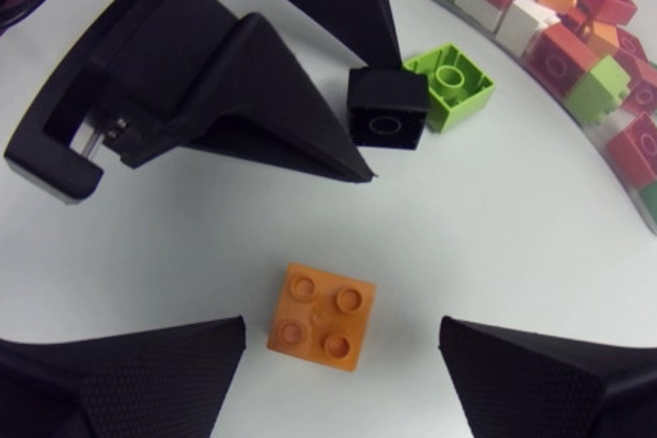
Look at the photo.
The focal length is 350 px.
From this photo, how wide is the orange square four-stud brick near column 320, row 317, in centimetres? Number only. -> 3.1
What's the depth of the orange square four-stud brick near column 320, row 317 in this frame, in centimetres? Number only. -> 11.4
